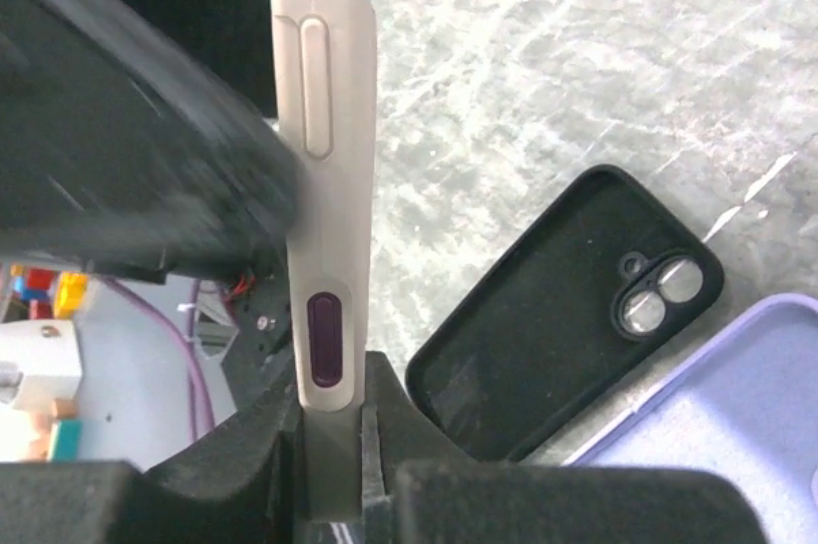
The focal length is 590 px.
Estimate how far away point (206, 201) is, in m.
0.073
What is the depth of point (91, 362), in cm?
73.6
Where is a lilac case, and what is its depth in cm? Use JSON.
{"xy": [788, 411], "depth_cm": 19.1}
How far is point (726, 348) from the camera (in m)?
0.208
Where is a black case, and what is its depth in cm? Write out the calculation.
Pixel: (532, 350)
Edge pixels: (497, 262), (617, 381)
Size in pixels = sqrt((617 - 497)^2 + (381 - 262)^2) = 169 px
Real size: about 7.6 cm
Distance from the camera = focal length * real size / size in pixels = 590 * 7.6 / 169 = 26.5 cm
